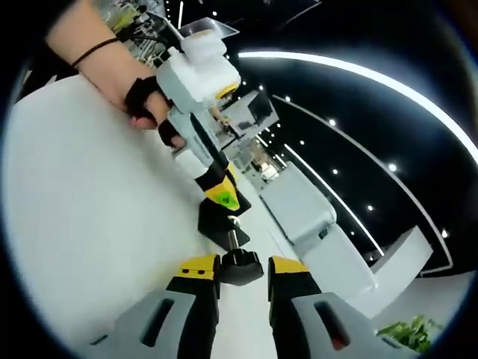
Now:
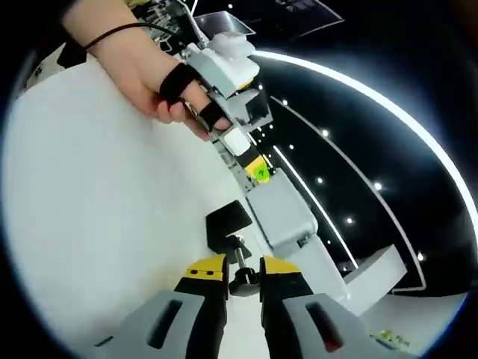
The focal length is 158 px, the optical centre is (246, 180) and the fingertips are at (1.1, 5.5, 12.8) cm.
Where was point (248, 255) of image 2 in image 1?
[246, 240]
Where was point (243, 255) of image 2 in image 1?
[238, 237]
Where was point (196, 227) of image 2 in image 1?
[189, 221]
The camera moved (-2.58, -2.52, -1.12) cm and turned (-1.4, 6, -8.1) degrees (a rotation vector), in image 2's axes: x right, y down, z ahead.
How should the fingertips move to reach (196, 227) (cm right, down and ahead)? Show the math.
In image 1: (189, 221)
Lens distortion: small
Corrected for the turn = (189, 221) rotated by (1.4, -6, 8.1) degrees = (165, 209)
Disparity in x = 165 − 196 = -31 px
Pixels from centre = 165 − 246 = -81 px
Depth = (focal length × move right − pixels from centre × move ahead) / disparity = (158 × (-2.58) − (-81) × (-1.12)) / (-31) = (-407.64 − 90.72) / (-31) = -498.36 / (-31) = 16.1 cm
Right of the camera ≈ -5.5 cm
Down from the camera ≈ 5.2 cm
From the fingertips = (right, down, depth) − fingertips = (-5.5, 5.2, 16.1) − (1.1, 5.5, 12.8) = (-6.6, -0.3, 3.3) cm
Between the fingers? no
